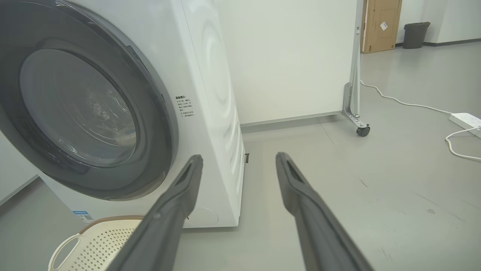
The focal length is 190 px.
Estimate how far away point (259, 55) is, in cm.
92.3
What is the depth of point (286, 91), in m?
1.02
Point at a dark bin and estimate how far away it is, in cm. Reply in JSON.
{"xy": [415, 29], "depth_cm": 215.0}
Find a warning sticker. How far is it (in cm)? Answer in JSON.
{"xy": [184, 104], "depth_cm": 39.3}
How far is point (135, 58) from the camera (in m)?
0.33
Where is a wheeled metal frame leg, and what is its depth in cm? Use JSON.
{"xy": [363, 127], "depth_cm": 93.7}
